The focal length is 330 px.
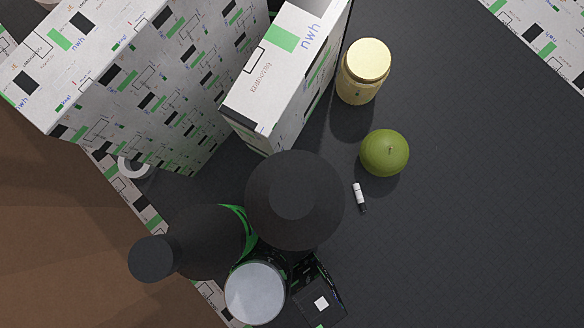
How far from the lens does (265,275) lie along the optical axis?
390 mm

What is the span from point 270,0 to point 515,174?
0.449 m

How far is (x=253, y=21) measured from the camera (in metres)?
0.351

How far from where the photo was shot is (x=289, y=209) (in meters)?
0.206

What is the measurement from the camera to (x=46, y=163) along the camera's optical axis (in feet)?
3.138

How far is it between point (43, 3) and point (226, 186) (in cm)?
42.7

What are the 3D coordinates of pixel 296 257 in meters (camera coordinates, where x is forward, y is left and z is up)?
(0.504, -0.007, -0.143)

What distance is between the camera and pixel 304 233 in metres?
0.252

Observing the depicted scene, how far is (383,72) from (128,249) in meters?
0.893

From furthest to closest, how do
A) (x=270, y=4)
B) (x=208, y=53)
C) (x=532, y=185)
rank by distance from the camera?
(x=532, y=185)
(x=270, y=4)
(x=208, y=53)

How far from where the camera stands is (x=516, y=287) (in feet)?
1.607

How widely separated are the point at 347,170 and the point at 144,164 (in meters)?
0.317

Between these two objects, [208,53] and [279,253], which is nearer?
[208,53]

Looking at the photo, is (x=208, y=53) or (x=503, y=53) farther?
(x=503, y=53)

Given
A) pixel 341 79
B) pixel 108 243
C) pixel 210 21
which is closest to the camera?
pixel 210 21

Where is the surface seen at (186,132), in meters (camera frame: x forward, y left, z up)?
(0.395, 0.127, 0.038)

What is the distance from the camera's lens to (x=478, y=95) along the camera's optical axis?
0.531 meters

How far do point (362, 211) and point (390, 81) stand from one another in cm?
21.8

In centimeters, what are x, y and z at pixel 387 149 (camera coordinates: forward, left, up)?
(45.6, -13.2, 2.0)

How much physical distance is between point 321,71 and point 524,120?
35.7 cm

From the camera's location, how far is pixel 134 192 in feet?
3.975

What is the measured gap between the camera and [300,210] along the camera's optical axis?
0.205m
